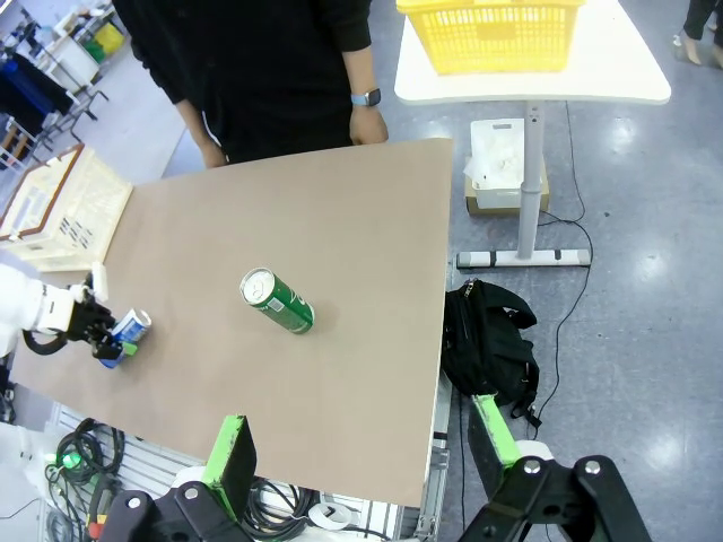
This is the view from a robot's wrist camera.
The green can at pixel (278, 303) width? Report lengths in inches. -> 2.0in
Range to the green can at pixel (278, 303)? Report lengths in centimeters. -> 52.7cm
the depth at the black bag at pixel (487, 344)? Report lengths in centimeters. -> 104.4cm
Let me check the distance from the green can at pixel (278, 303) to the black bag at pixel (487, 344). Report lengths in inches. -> 27.3in
